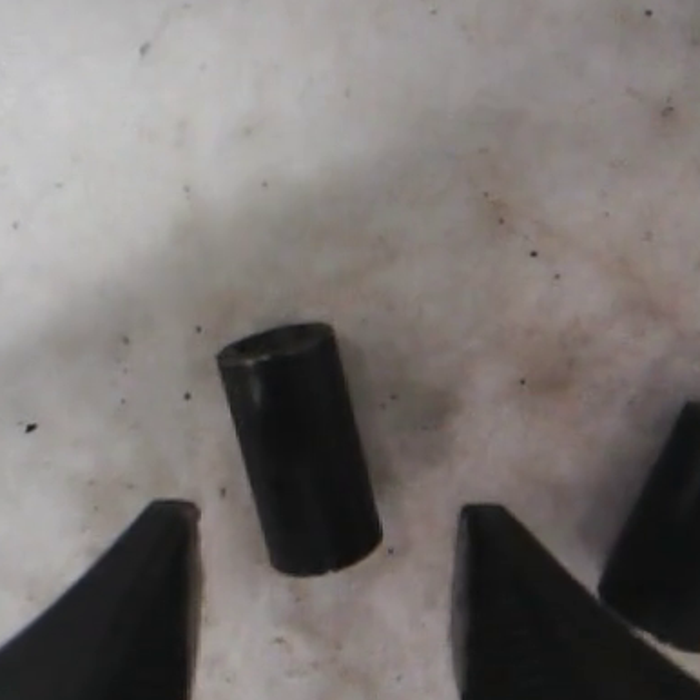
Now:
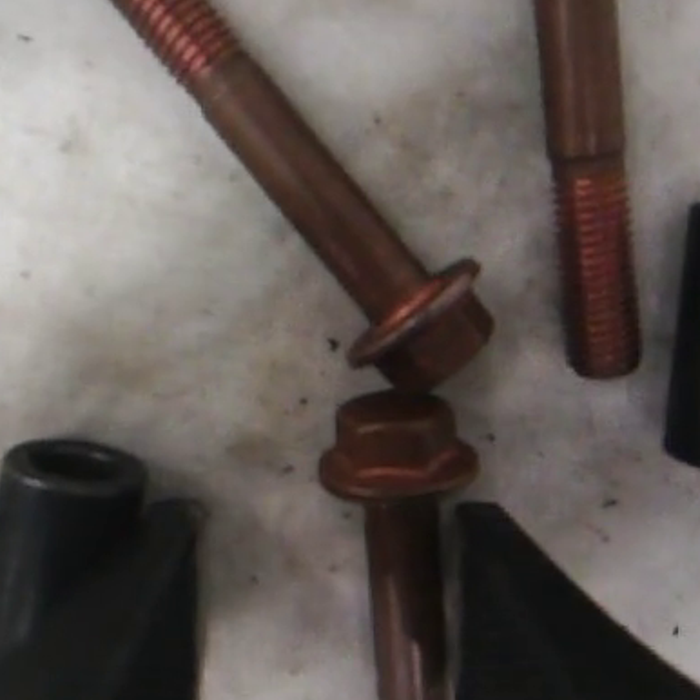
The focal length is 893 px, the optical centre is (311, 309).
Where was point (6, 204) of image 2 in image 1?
[596, 152]
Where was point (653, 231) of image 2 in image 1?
out of view
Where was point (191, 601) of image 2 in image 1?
on the gripper
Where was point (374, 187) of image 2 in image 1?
out of view
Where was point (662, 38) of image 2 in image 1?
out of view
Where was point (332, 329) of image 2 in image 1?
out of view
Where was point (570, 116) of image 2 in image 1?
out of view
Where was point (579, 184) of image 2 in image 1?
out of view
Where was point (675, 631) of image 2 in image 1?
out of view
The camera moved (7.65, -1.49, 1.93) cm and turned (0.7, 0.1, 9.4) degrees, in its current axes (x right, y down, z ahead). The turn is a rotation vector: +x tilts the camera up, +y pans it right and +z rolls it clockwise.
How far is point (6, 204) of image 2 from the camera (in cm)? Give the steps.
Match in image 1: (596, 152)
Lens distortion: small
With the camera's turn undone = (596, 152) rotated by (-0.7, -0.1, -9.4) degrees = (565, 119)
Shift in x = 565 − 6 = 559 px
Pixels from centre = 565 − 311 = 254 px
Depth = (focal length × move right − pixels from centre × move ahead) / shift = (893 × 7.65 − 254 × 1.93) / 559 = (6831.45 − 490.22) / 559 = 6341.23 / 559 = 11.3 cm
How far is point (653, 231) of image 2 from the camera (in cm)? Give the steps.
Match in image 1: out of view, so can't triangulate
Depth by eye ≈ 12.1 cm
